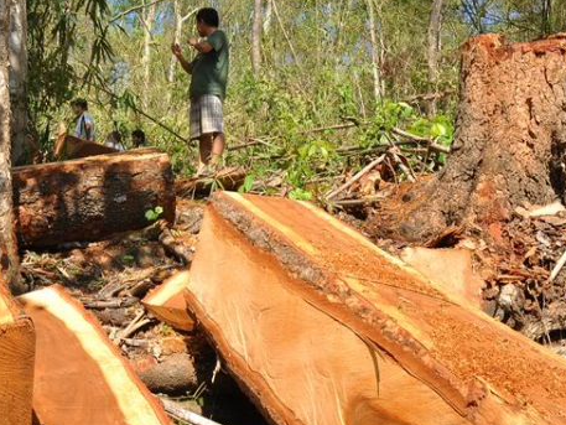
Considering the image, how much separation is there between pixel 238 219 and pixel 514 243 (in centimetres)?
169

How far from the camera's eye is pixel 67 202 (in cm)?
495

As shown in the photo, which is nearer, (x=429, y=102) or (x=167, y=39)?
(x=429, y=102)

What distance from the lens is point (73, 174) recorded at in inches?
196

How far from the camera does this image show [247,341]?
2.87 m

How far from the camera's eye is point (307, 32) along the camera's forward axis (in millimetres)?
14735

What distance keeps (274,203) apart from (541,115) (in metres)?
1.77

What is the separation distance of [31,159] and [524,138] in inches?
151

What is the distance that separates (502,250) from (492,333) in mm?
1607

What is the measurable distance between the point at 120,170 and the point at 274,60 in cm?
936

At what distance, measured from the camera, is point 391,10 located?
18.7 meters

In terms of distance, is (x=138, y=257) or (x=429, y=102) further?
(x=429, y=102)

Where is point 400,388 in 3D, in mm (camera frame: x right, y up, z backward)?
(302, -454, -2220)

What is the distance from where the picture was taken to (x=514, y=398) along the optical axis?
205cm

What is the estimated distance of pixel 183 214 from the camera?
18.0 feet

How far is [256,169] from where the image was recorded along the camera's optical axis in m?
6.19

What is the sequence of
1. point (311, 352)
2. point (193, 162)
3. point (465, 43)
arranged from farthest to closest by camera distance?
point (193, 162)
point (465, 43)
point (311, 352)

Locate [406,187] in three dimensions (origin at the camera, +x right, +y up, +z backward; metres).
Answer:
(0.73, 0.15, -5.06)

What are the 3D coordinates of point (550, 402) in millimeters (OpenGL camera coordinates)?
(650, -461, -2118)

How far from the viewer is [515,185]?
14.3 feet

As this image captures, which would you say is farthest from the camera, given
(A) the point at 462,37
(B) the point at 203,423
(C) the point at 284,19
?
(A) the point at 462,37

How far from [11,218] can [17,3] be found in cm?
272

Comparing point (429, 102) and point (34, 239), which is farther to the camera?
point (429, 102)
